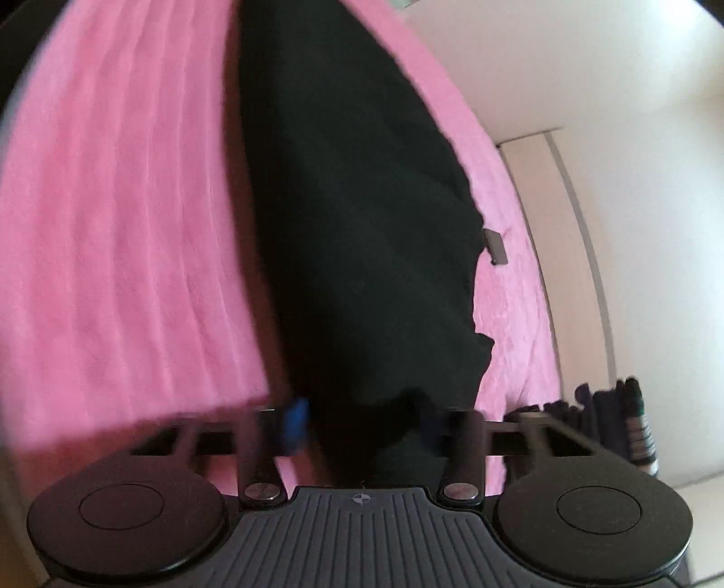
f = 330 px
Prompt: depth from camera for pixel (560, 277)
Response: Somewhere near 1507 millimetres.

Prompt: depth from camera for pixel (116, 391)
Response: Somewhere near 84 millimetres.

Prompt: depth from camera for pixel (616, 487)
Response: Somewhere near 49 millimetres.

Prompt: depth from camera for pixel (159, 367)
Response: Somewhere near 98 millimetres.

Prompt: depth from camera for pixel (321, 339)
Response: Somewhere near 137 millimetres.

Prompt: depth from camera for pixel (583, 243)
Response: Somewhere near 1427 millimetres.

